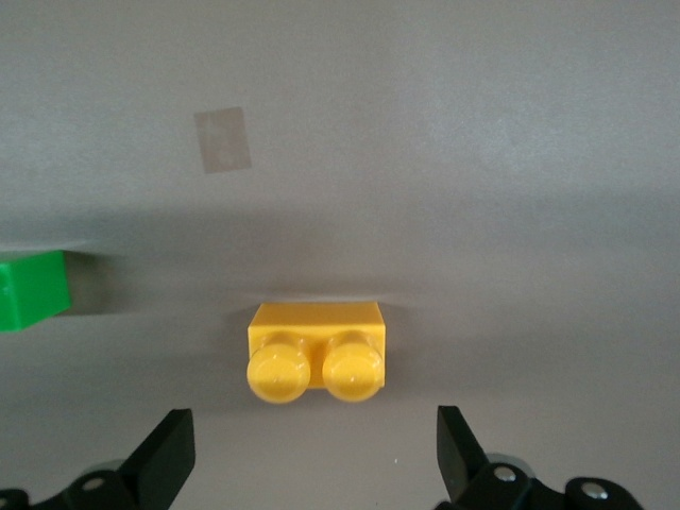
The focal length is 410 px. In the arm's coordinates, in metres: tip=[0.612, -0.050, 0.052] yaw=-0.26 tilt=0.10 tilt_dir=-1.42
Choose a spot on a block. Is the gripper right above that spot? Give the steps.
Block: at (315, 345)
Going straight down, the gripper lands at: (318, 383)
Error right in the picture ≈ -0.002 m
Error up in the picture ≈ 0.018 m
Picture right, in the arm's axes = (cos(yaw), sin(yaw)) = (cos(-0.26), sin(-0.26)) = (0.966, -0.257)
Picture up, in the arm's axes = (-sin(yaw), cos(yaw)) = (0.257, 0.966)
Move = error right × picture right + error up × picture up = -0.002 × (0.966, -0.257) + 0.018 × (0.257, 0.966) = (0.003, 0.018) m
New position = tip + move = (0.612, -0.050) + (0.003, 0.018) = (0.615, -0.032) m
Distance to move = √(0.003² + 0.018²) = 0.018 m
Lined up (within 0.02 m)? 0.018 < 0.02, so yes
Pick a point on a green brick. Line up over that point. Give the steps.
Green brick: at (34, 287)
Going straight down, the gripper lands at: (318, 383)
Error right in the picture ≈ -0.129 m
Error up in the picture ≈ 0.046 m
Picture right, in the arm's axes = (cos(yaw), sin(yaw)) = (cos(-0.26), sin(-0.26)) = (0.966, -0.257)
Picture up, in the arm's axes = (-sin(yaw), cos(yaw)) = (0.257, 0.966)
Move = error right × picture right + error up × picture up = -0.129 × (0.966, -0.257) + 0.046 × (0.257, 0.966) = (-0.113, 0.078) m
New position = tip + move = (0.612, -0.050) + (-0.113, 0.078) = (0.499, 0.028) m
Distance to move = √((-0.113)² + 0.078²) = 0.137 m
Lined up before moving (within 0.02 m)? 0.137 ≥ 0.02, so no
